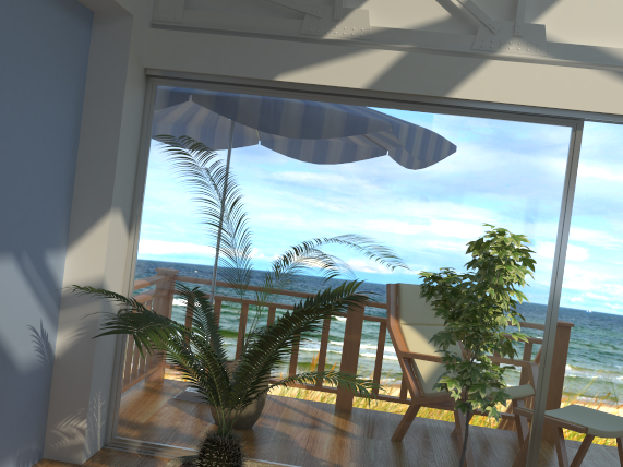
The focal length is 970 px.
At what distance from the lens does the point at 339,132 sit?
4.97 m

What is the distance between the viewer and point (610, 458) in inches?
257

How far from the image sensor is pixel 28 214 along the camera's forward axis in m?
4.07

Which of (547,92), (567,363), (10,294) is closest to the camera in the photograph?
(10,294)

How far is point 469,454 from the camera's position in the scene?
4.95 m

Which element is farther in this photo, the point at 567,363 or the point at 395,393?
the point at 567,363

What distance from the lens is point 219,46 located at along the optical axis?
4883mm

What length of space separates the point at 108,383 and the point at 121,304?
16.4 inches

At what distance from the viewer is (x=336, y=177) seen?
4974 mm

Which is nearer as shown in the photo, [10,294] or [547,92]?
[10,294]

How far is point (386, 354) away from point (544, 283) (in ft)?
2.80

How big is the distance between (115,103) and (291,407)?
179 centimetres

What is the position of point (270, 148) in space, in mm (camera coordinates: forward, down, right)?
(4996, -436, -216)

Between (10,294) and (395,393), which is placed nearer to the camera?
(10,294)

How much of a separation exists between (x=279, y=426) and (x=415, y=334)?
842 millimetres

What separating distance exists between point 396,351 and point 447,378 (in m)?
0.76

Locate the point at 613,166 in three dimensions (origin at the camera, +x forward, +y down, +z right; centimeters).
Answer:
(1130, -76, 339)

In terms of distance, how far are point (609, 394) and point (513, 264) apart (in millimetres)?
7892

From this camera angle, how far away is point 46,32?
13.2 feet

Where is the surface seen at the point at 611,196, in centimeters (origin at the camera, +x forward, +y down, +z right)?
(1130, -41, 336)

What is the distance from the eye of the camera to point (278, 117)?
16.4 feet

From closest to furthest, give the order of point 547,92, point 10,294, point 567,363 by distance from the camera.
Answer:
1. point 10,294
2. point 547,92
3. point 567,363

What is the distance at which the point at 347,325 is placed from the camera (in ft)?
16.3
